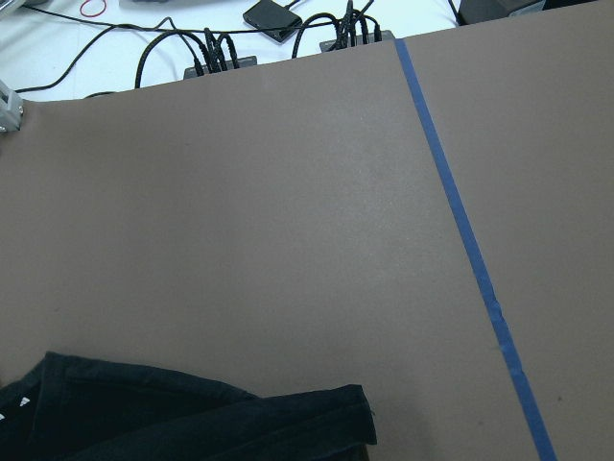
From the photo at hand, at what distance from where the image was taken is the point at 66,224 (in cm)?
37.8

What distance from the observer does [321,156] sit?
389mm

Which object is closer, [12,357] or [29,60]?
[12,357]

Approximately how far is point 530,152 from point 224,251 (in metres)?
0.268

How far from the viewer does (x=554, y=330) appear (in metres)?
0.309

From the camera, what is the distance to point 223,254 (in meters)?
0.355

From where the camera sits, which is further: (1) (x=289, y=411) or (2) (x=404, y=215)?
(2) (x=404, y=215)

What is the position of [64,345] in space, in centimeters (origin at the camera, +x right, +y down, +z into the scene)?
(-18.3, 8.7, 33.3)

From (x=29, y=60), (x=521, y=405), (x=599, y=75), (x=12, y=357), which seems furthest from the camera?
(x=29, y=60)

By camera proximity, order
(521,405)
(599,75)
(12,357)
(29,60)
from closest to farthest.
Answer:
(521,405), (12,357), (599,75), (29,60)

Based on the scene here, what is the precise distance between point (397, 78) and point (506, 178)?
139mm

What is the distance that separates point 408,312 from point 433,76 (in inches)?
9.06

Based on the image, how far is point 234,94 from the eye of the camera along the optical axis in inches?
16.78

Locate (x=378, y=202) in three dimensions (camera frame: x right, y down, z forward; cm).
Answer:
(5.8, -2.2, 36.5)

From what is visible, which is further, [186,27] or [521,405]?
[186,27]

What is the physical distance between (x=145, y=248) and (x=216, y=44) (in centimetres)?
24.8

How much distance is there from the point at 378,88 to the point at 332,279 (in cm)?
19.4

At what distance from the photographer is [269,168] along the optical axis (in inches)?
15.23

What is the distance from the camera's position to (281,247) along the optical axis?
13.91 inches

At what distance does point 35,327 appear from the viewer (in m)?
0.341

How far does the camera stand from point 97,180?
395 millimetres

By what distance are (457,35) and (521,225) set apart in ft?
0.692

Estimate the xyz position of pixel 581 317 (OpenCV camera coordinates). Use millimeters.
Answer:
(193, 62, 312)
